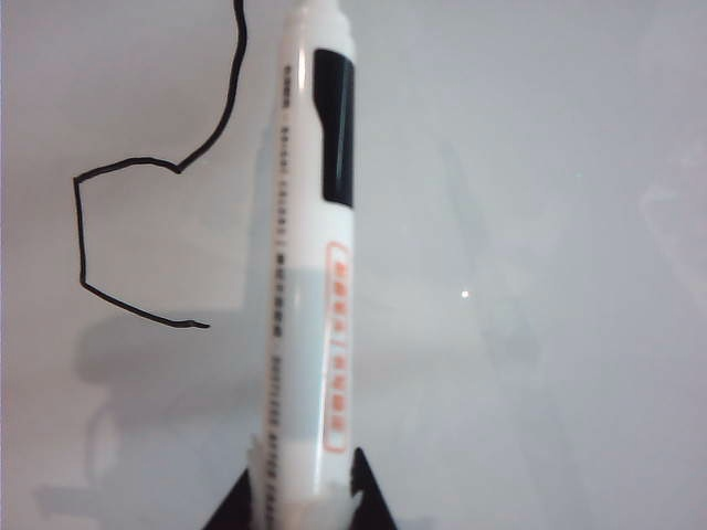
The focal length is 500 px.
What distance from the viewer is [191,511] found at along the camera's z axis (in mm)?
270

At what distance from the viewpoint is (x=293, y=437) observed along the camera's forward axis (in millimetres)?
84

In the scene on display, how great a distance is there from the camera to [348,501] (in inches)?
3.22
